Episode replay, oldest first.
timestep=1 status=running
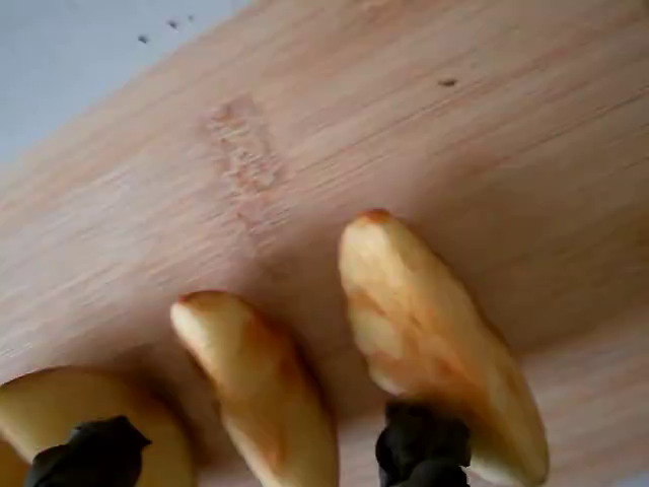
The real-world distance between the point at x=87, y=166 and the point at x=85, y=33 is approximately 4.4 centimetres.
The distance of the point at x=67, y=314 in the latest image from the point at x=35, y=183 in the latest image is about 5.4 centimetres.
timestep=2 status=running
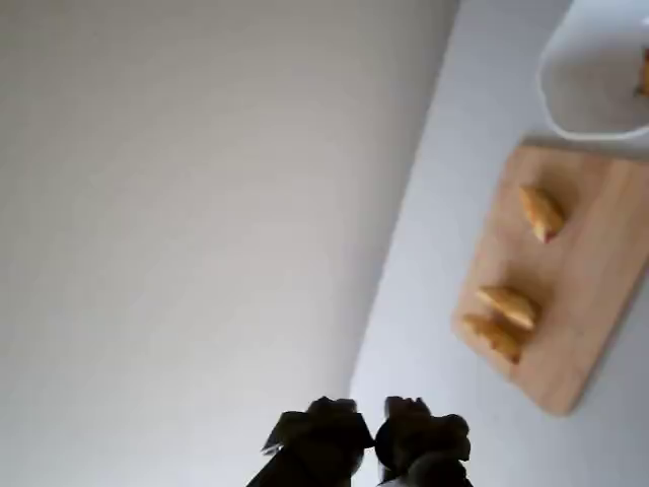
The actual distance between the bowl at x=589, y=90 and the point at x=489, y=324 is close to 21.9 centimetres.
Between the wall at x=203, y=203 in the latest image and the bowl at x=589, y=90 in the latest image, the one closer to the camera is the bowl.
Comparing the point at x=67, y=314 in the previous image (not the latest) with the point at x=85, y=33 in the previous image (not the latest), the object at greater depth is the point at x=67, y=314 in the previous image (not the latest).
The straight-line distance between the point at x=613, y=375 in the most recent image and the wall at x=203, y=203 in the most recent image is 45.4 centimetres.
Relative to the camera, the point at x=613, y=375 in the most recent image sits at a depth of 26.7 centimetres.
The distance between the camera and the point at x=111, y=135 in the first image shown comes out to 13.0 centimetres.
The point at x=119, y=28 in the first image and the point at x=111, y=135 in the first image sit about 3.5 centimetres from each other.
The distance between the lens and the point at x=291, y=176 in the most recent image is 49.9 centimetres.
